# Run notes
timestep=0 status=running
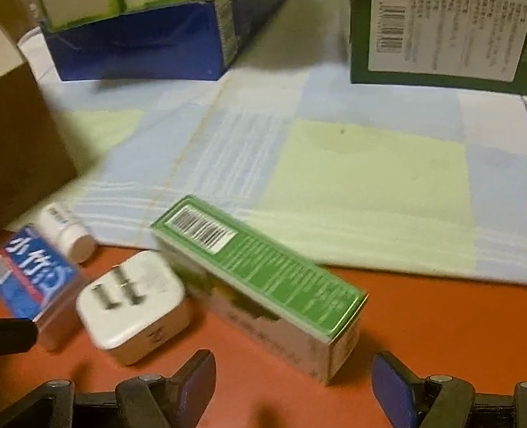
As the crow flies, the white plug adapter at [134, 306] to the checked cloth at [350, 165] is 18.7 centimetres.
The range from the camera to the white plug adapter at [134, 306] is 21.9 centimetres.
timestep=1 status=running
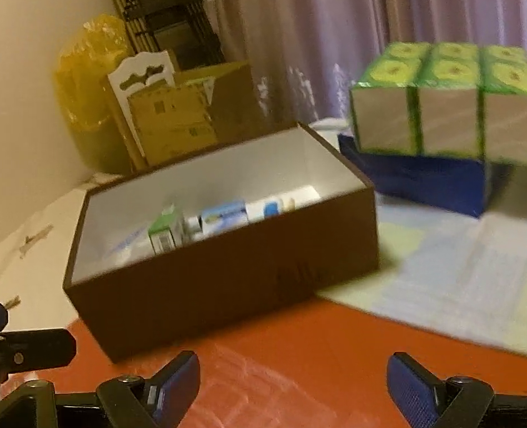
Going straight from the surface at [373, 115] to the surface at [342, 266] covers 19.7 centimetres.
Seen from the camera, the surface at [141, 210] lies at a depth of 62.5 centimetres.
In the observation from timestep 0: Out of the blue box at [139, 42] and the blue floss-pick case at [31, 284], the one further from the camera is the blue box.
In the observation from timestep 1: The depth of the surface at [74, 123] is 159.1 centimetres.
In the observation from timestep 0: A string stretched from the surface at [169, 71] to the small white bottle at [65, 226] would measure 21.6 centimetres.
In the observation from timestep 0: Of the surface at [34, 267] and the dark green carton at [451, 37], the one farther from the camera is the dark green carton at [451, 37].
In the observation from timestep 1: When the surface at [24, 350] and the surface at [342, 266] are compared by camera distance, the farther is the surface at [342, 266].
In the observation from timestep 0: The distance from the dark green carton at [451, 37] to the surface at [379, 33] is 6.8 centimetres.
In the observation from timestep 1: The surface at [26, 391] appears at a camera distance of 7.7 centimetres.
